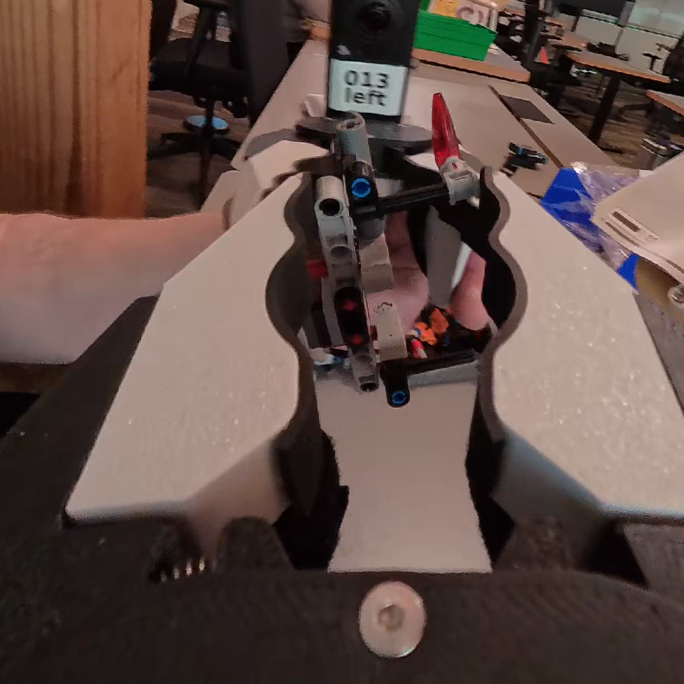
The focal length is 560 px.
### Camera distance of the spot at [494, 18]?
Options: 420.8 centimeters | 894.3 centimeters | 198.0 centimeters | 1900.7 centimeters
198.0 centimeters

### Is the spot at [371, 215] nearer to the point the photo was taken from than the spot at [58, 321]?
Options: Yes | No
Yes

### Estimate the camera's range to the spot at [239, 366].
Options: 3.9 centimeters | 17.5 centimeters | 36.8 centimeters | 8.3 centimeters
8.3 centimeters

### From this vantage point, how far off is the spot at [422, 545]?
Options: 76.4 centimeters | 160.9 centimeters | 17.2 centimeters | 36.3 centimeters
36.3 centimeters

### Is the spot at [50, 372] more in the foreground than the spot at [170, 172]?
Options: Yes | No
Yes

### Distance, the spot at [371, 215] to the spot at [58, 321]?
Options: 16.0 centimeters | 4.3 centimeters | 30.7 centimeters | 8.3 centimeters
30.7 centimeters

